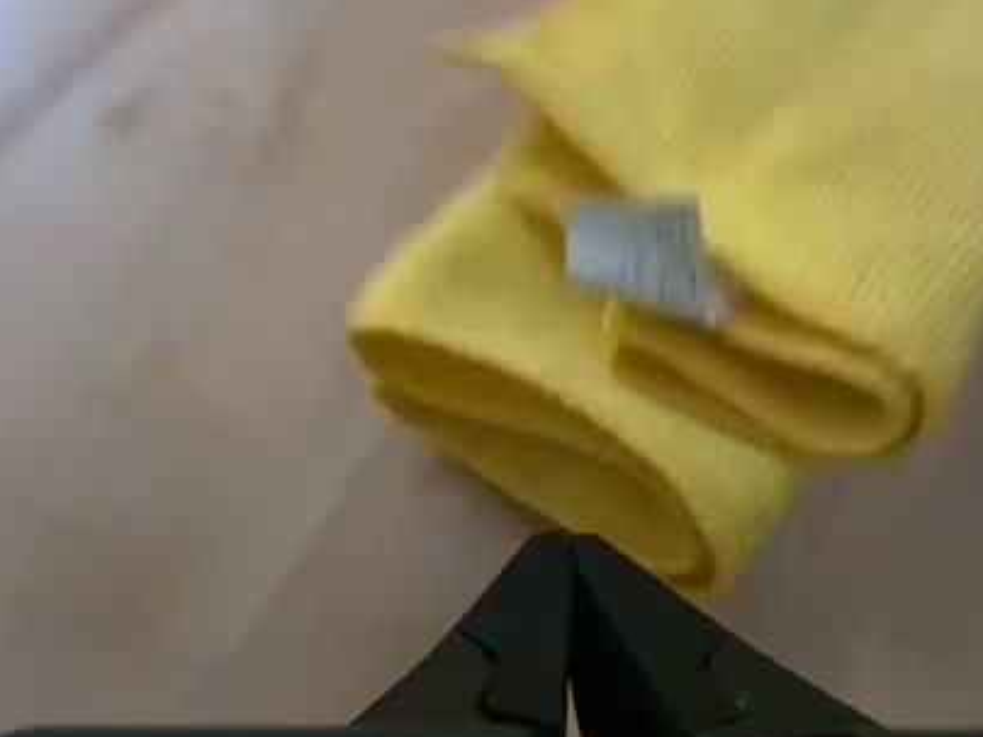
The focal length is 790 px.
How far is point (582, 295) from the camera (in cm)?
11.8
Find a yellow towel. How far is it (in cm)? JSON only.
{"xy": [850, 113], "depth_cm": 12.2}
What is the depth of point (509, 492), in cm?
13.1
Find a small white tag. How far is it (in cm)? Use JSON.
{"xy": [633, 242], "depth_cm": 11.4}
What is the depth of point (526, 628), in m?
0.075
